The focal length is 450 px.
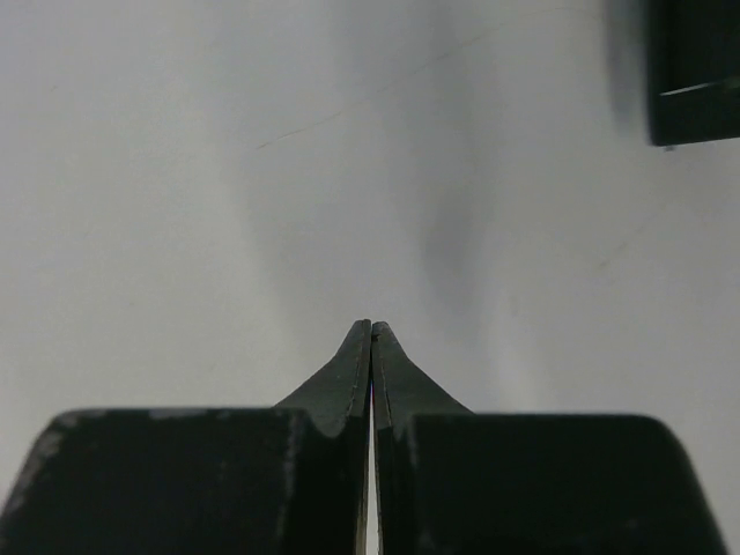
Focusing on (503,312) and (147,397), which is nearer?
(503,312)

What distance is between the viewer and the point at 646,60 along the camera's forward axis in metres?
0.16

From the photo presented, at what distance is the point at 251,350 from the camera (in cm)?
25.9

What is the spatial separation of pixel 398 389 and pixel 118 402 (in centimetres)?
29.6

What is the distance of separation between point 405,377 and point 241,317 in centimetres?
18.0

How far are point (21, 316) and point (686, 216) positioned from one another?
0.41 metres

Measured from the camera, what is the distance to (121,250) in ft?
0.90

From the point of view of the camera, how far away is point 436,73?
189mm

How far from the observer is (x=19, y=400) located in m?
0.35

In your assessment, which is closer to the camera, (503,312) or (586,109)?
(586,109)

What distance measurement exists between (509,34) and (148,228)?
215 mm

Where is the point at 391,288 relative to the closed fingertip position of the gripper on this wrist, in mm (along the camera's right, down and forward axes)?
(9, -13, 70)

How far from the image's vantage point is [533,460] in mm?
32

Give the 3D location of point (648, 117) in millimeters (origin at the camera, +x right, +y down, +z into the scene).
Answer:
(101, -61, 166)

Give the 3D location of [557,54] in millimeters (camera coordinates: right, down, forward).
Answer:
(70, -87, 172)

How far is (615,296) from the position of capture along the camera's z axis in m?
0.19

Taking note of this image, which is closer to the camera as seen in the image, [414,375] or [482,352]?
[414,375]

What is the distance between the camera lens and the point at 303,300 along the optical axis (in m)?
0.24

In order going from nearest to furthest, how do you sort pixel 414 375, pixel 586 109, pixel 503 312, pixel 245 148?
pixel 414 375 < pixel 586 109 < pixel 503 312 < pixel 245 148

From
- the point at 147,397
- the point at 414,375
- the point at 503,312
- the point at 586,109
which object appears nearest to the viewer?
the point at 414,375

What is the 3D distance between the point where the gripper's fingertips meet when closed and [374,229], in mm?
78

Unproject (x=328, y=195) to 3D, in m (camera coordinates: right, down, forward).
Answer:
(-0.022, -0.041, 0.219)

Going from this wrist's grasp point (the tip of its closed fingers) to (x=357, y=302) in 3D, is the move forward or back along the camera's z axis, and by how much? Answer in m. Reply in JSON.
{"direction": "forward", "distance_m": 0.078}

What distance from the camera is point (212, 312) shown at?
262 mm

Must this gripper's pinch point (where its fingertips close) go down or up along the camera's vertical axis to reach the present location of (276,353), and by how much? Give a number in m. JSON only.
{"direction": "down", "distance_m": 0.024}

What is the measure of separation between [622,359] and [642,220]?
0.06 meters

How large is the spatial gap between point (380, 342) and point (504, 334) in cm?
10.3
